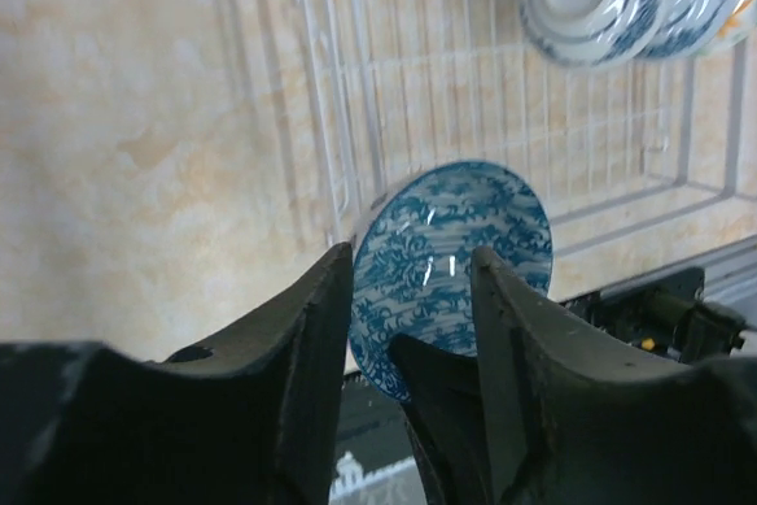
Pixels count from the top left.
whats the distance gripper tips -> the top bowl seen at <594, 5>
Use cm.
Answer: approximately 29.7 centimetres
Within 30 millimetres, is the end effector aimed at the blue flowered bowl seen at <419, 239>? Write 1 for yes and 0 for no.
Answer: 0
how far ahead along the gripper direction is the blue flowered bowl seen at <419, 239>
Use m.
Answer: approximately 0.063 metres
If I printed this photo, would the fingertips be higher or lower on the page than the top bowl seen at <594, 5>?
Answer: lower
